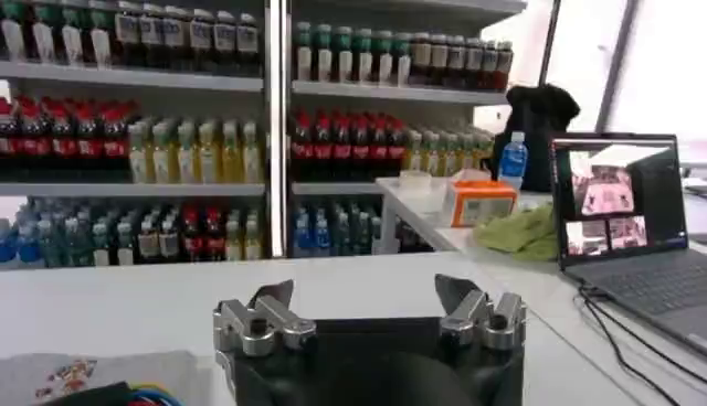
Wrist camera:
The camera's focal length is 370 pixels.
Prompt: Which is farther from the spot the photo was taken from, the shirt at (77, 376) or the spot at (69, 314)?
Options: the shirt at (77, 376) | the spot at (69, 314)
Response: the spot at (69, 314)

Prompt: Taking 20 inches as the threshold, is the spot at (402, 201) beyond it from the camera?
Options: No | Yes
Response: Yes

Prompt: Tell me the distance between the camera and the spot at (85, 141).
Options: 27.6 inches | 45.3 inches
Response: 45.3 inches

